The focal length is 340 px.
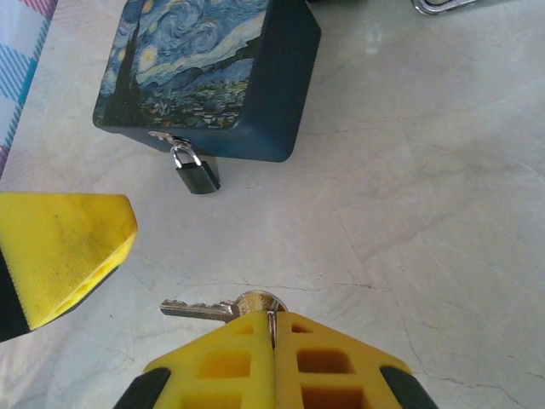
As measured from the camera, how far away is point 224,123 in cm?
21.3

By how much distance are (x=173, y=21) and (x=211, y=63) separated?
6.8cm

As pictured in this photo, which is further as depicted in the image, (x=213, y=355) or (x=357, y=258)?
(x=357, y=258)

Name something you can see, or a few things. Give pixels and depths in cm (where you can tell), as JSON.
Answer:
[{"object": "tin", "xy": [204, 77], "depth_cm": 23.1}, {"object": "padlock", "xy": [197, 175], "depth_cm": 28.8}, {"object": "key", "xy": [204, 308]}, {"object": "worktop", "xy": [409, 196], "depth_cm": 21.8}]

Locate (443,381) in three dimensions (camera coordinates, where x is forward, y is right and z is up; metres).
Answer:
(0.188, 0.099, -0.100)

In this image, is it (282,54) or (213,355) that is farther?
(282,54)

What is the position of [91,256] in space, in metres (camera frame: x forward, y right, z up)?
(0.127, -0.067, -0.020)

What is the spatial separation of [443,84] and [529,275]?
0.420 ft

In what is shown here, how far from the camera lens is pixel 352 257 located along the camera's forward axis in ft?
0.753

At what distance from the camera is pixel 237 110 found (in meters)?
0.209

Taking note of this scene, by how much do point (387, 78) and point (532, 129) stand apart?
0.316 feet

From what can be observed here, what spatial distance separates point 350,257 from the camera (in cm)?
23.0

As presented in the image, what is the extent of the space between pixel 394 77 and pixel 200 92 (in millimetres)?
139

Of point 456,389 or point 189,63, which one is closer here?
point 456,389

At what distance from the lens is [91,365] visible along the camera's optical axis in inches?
13.57

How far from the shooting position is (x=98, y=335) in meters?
0.349

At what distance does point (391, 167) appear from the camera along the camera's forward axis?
0.748 ft

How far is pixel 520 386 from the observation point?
0.562ft
